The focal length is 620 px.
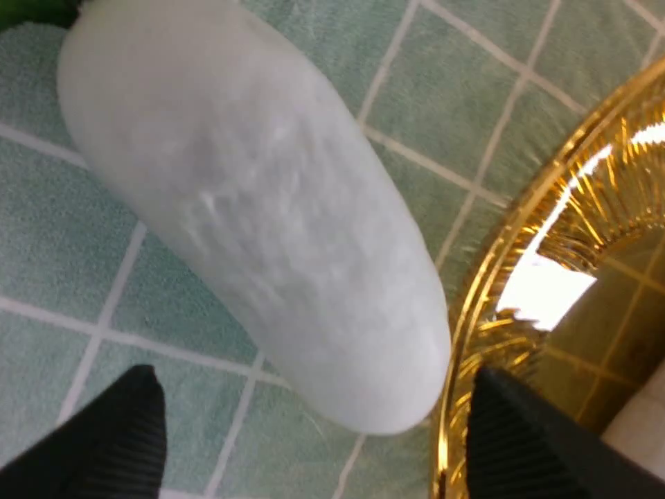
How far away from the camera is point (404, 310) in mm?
147

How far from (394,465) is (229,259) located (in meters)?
0.129

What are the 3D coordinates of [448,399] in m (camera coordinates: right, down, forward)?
(0.034, 0.044, 0.186)

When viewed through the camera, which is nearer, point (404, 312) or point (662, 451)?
point (404, 312)

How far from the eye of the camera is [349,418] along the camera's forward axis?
15.8 cm

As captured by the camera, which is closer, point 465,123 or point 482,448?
point 482,448

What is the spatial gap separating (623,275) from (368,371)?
0.499 ft

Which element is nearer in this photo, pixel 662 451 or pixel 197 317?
pixel 197 317

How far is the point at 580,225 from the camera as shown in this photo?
0.777 ft

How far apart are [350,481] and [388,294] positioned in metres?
0.104

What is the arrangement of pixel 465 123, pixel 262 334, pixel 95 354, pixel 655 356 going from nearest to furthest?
pixel 262 334 → pixel 95 354 → pixel 465 123 → pixel 655 356

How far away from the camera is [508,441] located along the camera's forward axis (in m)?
0.099

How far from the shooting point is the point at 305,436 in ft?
0.677

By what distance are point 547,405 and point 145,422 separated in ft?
0.212

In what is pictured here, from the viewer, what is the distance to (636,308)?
0.860ft

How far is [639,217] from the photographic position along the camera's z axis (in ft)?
0.822

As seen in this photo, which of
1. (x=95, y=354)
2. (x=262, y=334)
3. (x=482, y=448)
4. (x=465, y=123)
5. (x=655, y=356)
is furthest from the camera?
(x=655, y=356)

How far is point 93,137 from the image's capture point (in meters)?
0.123

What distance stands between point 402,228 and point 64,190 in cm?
8.6

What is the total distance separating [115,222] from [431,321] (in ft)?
0.283

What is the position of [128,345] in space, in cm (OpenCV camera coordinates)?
(-5.7, 2.7, 17.3)

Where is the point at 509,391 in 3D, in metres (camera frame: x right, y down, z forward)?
(0.029, 0.023, 0.103)

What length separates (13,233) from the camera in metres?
0.154
